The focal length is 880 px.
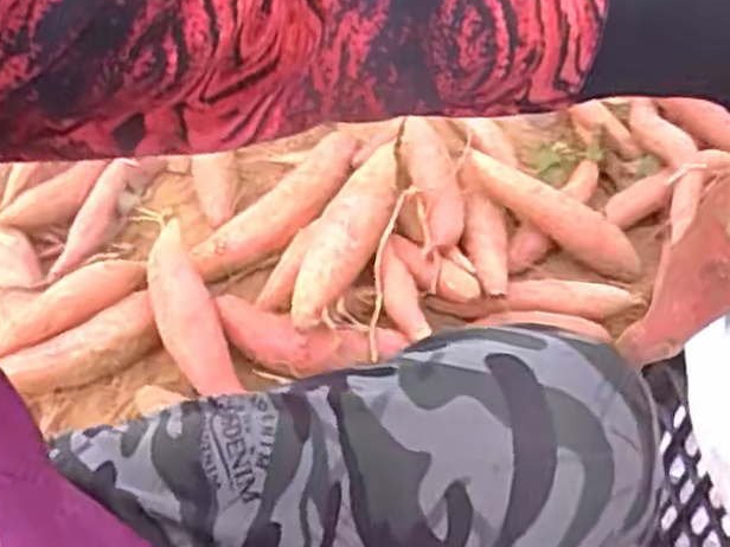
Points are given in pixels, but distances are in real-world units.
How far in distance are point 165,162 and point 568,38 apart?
75.1 cm

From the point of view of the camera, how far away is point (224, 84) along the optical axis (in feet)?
1.11

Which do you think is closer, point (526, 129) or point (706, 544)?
point (706, 544)

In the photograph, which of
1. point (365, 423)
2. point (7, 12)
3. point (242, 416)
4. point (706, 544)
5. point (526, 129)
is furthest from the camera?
point (526, 129)

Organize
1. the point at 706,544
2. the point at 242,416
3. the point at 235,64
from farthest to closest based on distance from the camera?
the point at 706,544, the point at 242,416, the point at 235,64

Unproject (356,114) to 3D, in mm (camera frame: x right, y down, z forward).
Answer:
(-3, -61, 338)

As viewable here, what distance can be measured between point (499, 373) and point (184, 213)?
673mm

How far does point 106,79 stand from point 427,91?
112 millimetres

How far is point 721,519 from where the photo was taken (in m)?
0.64

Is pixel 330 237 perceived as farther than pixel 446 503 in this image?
Yes

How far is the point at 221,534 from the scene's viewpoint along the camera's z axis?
40.2 cm

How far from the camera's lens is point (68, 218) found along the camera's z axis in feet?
3.18

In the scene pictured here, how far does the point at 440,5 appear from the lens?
31.4 cm

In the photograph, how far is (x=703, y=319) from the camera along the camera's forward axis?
0.39 m

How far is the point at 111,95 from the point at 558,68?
6.40 inches

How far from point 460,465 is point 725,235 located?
14.2cm

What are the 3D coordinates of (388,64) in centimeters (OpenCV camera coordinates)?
(0.8, -7.5, 31.4)

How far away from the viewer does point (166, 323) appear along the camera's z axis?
0.81 m

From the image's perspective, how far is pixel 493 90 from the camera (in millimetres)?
340

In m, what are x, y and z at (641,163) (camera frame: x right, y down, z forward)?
(0.313, -0.124, 0.989)

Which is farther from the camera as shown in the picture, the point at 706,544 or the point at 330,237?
the point at 330,237

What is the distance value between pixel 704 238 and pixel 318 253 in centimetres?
53.7

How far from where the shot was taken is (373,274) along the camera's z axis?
34.52 inches
